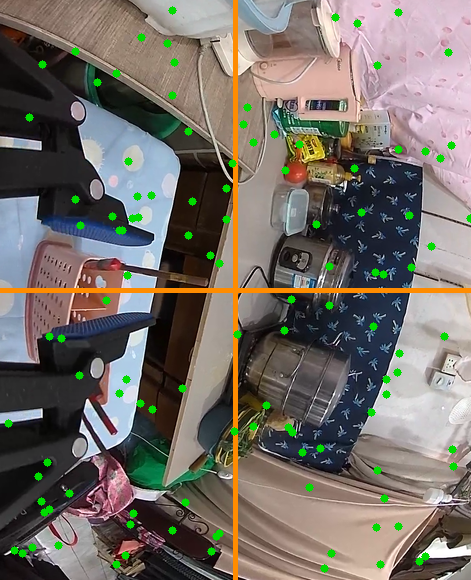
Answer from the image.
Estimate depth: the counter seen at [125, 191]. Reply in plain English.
It's roughly 40.2 centimetres from the lens.
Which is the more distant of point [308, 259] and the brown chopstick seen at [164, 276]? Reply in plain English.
Point [308, 259].
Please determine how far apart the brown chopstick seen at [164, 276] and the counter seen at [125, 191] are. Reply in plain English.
approx 23.0 centimetres
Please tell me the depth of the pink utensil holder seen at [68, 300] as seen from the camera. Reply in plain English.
It's roughly 23.4 centimetres from the lens.
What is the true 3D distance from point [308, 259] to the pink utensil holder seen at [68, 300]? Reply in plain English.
Somewhere around 74.7 centimetres.
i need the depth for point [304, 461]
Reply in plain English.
Maybe 104.2 centimetres.
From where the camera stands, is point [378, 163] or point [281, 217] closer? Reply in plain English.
The nearer one is point [281, 217].
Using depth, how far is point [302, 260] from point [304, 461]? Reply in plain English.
Roughly 92.7 centimetres in a straight line.
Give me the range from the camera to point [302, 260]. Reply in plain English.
Depth: 85.5 centimetres.
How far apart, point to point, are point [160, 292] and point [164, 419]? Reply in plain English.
Roughly 51.5 centimetres.
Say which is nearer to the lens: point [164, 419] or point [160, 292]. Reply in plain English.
Point [164, 419] is nearer.
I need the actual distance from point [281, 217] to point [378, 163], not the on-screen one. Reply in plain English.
Around 63.3 centimetres.
